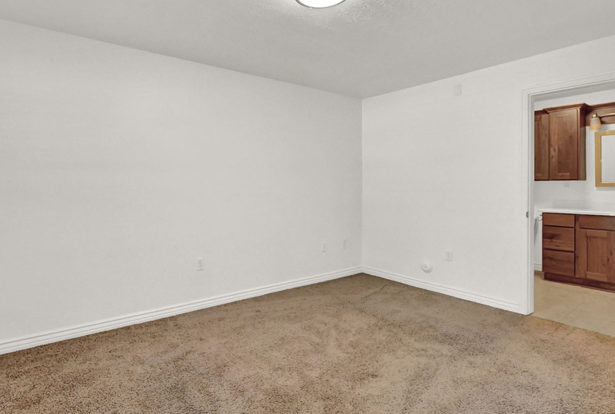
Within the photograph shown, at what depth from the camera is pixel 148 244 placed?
3.22 m

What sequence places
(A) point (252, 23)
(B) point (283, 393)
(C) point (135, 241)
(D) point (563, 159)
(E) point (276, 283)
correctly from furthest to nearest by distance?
(D) point (563, 159) → (E) point (276, 283) → (C) point (135, 241) → (A) point (252, 23) → (B) point (283, 393)

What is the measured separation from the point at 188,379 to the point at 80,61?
8.33ft

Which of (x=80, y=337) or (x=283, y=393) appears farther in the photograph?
(x=80, y=337)

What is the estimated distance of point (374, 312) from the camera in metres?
3.58

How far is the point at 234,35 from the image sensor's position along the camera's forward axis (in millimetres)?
2841

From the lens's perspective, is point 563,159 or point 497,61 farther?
point 563,159

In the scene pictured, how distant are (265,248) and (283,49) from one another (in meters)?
2.06

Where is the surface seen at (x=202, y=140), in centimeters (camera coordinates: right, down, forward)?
(-104, -66, 353)

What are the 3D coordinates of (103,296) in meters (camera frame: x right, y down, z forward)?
(-1.71, 0.75, 2.98)

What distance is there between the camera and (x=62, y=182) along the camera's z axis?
2.75 metres

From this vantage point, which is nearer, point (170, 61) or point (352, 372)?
point (352, 372)

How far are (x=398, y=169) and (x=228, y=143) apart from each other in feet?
7.06

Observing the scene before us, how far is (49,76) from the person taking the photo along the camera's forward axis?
8.73 ft

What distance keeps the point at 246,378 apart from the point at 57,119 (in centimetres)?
237

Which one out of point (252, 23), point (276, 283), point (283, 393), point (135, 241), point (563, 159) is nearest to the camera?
point (283, 393)

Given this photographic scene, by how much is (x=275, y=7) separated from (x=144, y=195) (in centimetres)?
191

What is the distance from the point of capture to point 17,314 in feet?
8.48

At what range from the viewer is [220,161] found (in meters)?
3.68

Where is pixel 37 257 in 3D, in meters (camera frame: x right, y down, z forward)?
(-2.04, 0.38, 2.66)

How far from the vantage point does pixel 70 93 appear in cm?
277

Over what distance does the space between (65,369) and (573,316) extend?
4.21m

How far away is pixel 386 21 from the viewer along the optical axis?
2.67 metres
